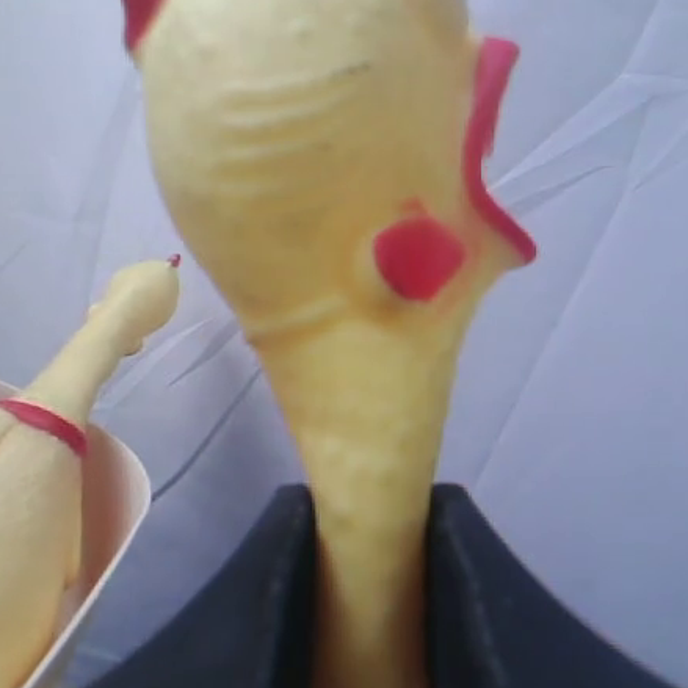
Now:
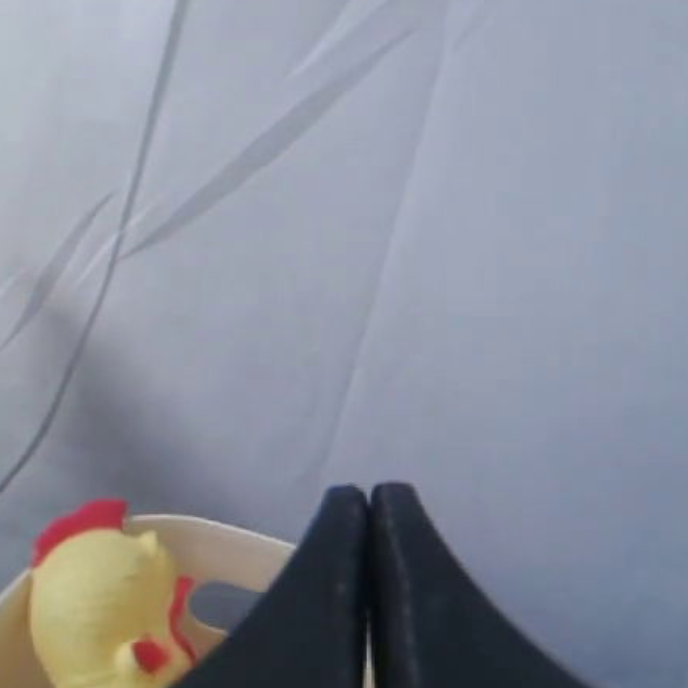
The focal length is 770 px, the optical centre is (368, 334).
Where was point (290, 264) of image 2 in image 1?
hidden
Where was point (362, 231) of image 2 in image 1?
[525, 328]
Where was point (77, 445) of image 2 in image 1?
[217, 483]
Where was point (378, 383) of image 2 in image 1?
[513, 469]
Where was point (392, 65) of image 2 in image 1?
[580, 189]
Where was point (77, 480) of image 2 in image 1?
[209, 515]
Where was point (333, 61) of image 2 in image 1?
[527, 179]
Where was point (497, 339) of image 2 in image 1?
[636, 446]
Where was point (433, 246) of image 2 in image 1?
[589, 352]
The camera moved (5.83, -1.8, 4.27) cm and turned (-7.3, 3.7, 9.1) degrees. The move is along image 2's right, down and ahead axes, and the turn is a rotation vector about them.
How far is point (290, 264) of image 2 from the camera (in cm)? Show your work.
Same point in image 1: hidden, so can't triangulate
Estimated depth ≈ 41.9 cm
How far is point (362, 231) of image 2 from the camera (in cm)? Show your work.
Same point in image 1: (525, 328)
Lens distortion: small
With the camera's turn undone = (525, 328) rotated by (7.3, -3.7, -9.1) degrees = (465, 209)
Parallax in x = 465 - 362 = 103 px
Pixels from centre = 465 - 368 = 97 px
Depth = (focal length * move right - pixels from centre * move ahead) / parallax = (770 * 5.83 - 97 * 4.27) / 103 = (4489.1 - 414.19) / 103 = 4074.91 / 103 = 39.6 cm
